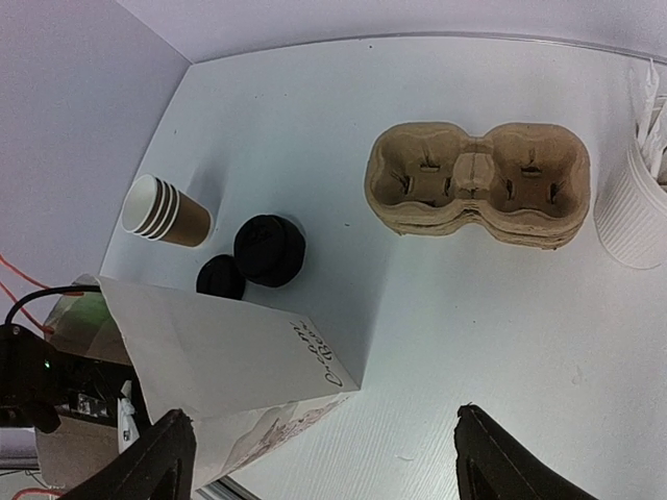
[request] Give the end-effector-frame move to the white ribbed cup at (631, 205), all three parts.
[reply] 242 millimetres to the right / 27 millimetres up / 140 millimetres forward
